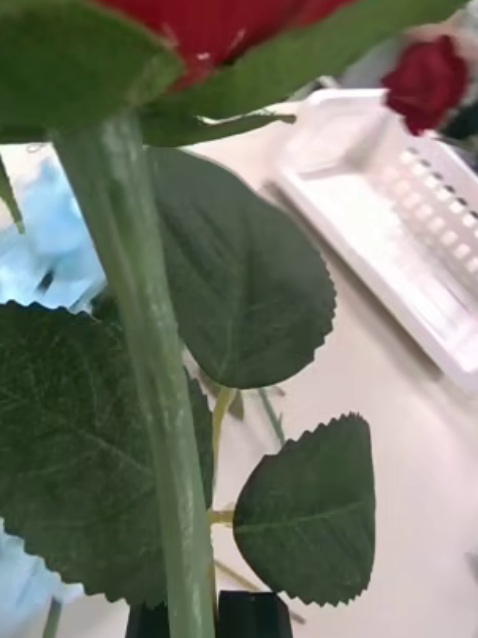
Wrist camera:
The spot at [315, 146] sits 0.79 m from the camera.
The spot at [40, 184] sits 0.34 m from the camera.
The depth of the spot at [461, 368] is 0.66 m.
The camera is separated from the spot at [439, 632] by 0.48 m.
The spot at [355, 304] lies at roughly 0.69 m from the camera.
